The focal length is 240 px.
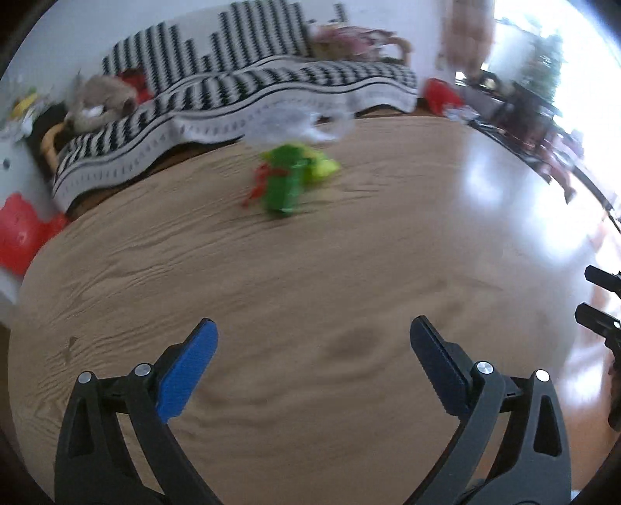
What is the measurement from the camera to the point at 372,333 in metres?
0.174

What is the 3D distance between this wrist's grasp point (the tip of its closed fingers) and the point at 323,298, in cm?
6.6

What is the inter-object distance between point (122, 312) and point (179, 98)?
2.615 ft

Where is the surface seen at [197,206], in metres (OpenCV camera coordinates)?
(-0.147, -0.059, 0.278)

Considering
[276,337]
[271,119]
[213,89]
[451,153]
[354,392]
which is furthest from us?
[213,89]

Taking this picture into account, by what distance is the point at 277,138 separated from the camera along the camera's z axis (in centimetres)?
32.2

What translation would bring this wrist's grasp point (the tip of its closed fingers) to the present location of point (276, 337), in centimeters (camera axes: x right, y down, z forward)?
(-2.7, 3.2, 4.5)

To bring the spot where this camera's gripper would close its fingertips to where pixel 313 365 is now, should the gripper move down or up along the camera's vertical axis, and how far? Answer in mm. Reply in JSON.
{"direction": "down", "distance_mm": 48}

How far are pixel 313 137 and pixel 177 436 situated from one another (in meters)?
0.396

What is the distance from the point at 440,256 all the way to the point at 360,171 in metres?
0.158

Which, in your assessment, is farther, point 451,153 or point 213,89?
point 213,89

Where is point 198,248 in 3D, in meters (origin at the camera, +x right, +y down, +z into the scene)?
(-0.121, -0.004, 0.234)

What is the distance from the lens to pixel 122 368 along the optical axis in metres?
0.149

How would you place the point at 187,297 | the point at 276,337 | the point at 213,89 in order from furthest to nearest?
the point at 213,89 → the point at 187,297 → the point at 276,337

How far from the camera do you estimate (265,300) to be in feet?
0.642

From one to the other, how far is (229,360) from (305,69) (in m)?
0.963

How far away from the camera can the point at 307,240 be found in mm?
235

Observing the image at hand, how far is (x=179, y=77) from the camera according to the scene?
821 millimetres

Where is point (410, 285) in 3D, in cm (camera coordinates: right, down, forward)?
(8.8, 3.0, 19.9)

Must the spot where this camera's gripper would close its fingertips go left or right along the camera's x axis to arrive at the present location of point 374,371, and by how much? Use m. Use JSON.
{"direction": "right", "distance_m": 0.046}

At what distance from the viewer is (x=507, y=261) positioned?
0.680ft

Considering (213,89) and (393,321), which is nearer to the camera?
(393,321)

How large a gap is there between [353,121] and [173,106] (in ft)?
2.049

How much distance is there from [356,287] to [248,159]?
0.262 meters

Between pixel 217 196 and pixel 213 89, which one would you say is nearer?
pixel 217 196

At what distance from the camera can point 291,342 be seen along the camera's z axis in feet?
0.566

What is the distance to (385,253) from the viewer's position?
0.728ft
